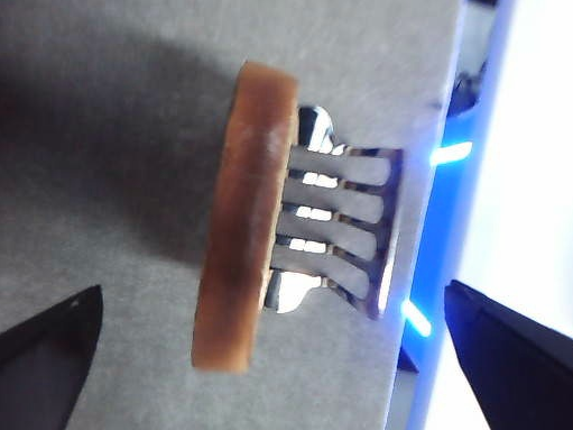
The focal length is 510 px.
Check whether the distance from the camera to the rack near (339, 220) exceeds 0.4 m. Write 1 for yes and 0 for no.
0
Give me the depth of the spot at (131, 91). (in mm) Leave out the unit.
272
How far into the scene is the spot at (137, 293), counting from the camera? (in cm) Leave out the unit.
28.2
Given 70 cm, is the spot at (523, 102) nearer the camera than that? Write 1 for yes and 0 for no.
1
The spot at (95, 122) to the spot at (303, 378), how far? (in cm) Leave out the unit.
22.6
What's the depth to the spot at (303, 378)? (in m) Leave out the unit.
0.087
